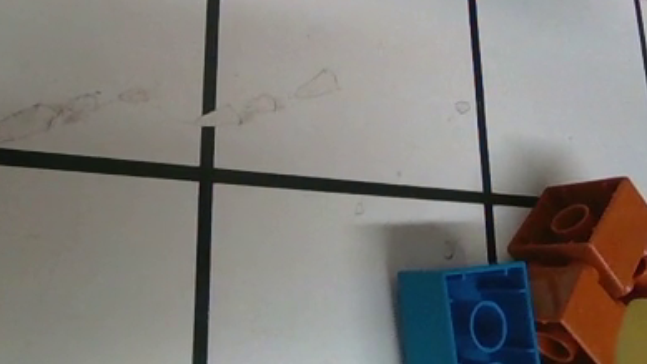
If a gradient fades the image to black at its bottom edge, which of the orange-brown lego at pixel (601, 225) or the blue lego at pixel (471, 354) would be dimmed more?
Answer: The blue lego
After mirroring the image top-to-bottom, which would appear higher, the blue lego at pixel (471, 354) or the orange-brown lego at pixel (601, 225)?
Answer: The blue lego
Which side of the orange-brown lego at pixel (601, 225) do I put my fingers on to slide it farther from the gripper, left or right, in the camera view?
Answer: Left
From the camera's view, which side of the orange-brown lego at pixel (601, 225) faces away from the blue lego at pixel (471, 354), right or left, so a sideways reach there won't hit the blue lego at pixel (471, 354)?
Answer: Right
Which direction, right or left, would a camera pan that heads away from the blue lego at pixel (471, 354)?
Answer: Left
